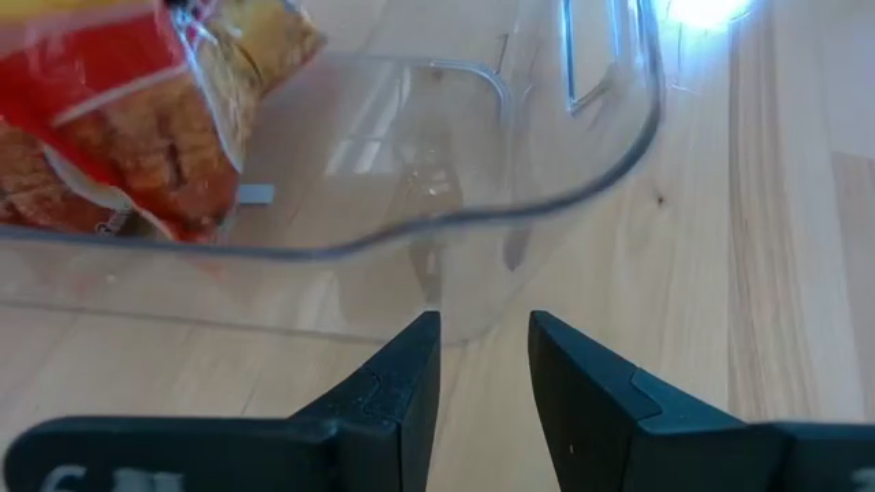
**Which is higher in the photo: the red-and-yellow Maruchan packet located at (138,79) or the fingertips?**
the red-and-yellow Maruchan packet located at (138,79)

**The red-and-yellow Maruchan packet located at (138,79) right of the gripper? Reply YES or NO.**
NO

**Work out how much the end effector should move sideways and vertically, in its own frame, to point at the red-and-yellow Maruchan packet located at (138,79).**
3.6 inches left; 2.3 inches up

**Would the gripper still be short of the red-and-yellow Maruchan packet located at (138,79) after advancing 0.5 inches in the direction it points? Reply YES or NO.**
YES

